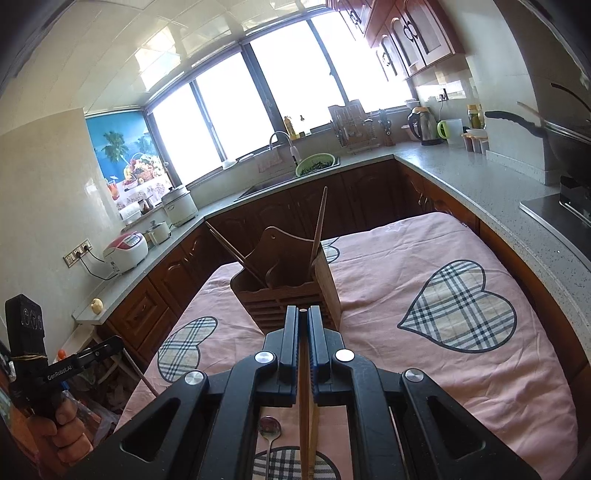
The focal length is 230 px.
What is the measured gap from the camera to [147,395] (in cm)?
33.8

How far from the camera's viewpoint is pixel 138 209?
1609mm

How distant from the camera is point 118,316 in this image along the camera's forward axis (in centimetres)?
81.9

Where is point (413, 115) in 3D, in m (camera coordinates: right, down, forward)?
(0.720, -0.879, 1.116)

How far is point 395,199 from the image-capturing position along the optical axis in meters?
1.359

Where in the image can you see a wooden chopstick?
(304, 417)

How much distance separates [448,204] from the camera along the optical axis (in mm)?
647

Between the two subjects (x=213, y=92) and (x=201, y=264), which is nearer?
(x=201, y=264)

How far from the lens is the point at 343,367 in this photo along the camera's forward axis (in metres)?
0.069

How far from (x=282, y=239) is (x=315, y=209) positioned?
46.02 inches

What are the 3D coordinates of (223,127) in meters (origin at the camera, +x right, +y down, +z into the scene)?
(-0.781, -1.285, 1.975)

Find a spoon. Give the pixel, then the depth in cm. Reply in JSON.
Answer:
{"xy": [270, 430], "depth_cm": 23.3}

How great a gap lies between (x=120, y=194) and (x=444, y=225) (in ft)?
7.541

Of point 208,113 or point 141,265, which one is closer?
point 141,265

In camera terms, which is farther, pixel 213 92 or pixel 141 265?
pixel 213 92

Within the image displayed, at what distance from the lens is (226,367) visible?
371mm

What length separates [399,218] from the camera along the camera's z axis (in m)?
1.416

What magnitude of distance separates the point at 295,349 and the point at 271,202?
4.910ft

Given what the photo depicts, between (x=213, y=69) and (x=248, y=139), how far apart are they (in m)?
0.920
